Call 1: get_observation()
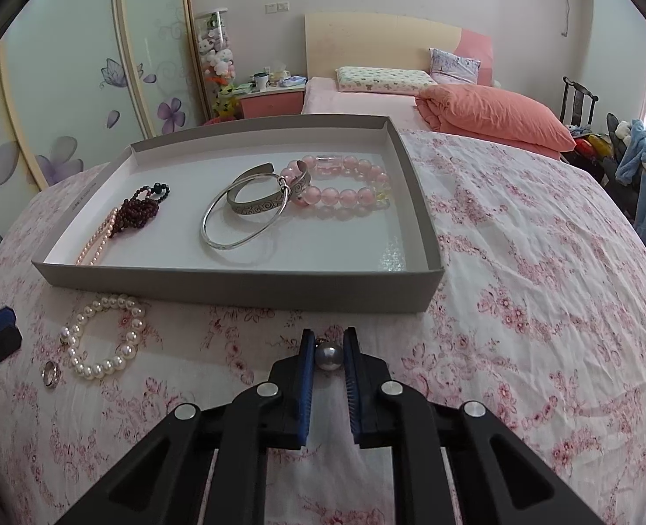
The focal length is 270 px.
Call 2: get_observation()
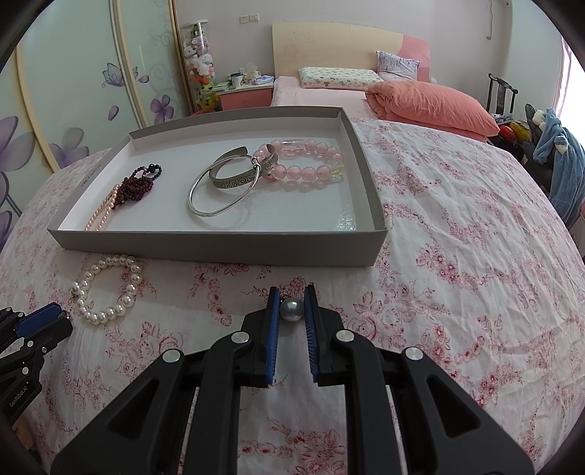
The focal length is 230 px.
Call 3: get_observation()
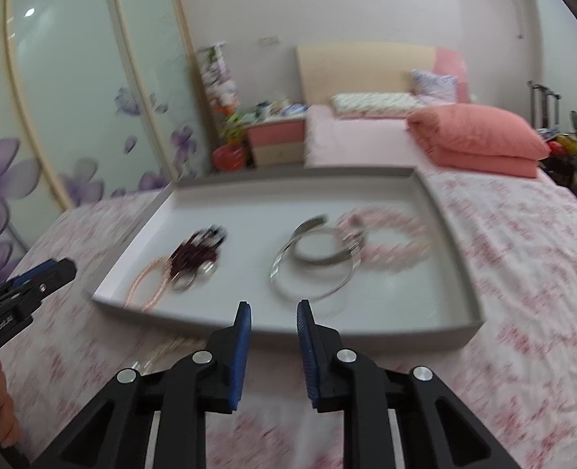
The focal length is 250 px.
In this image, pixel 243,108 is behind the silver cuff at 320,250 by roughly 70 inches.
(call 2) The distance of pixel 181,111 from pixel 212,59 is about 23 inches.
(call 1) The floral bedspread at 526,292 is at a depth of 5 inches.
